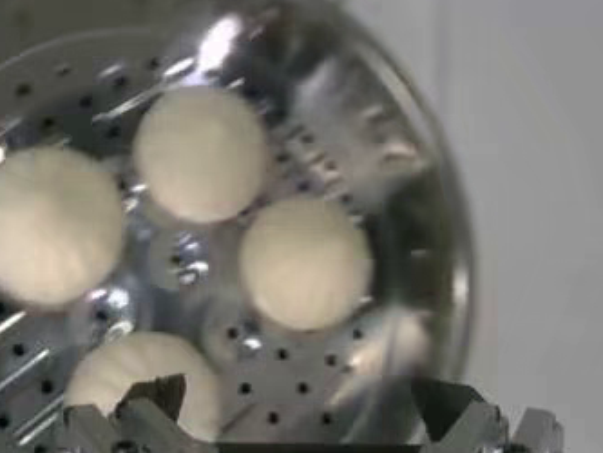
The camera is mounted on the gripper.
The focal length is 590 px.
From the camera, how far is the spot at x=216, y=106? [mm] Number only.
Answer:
322
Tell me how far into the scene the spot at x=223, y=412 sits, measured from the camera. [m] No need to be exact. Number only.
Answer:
0.32
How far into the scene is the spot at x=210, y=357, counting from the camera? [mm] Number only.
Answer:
319
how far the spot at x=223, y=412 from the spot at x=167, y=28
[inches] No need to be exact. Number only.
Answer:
9
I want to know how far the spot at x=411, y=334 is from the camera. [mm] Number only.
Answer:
346
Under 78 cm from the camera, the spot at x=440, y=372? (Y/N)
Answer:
Y
